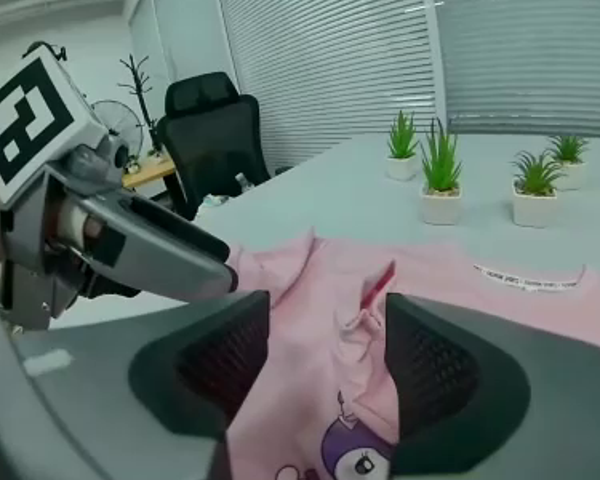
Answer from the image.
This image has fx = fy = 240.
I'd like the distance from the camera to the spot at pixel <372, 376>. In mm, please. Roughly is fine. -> 155 millimetres
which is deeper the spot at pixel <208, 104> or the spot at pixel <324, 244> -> the spot at pixel <208, 104>
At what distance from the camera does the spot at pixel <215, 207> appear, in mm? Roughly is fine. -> 1149 millimetres
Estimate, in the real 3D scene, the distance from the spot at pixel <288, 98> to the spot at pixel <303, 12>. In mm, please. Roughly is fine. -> 400 millimetres
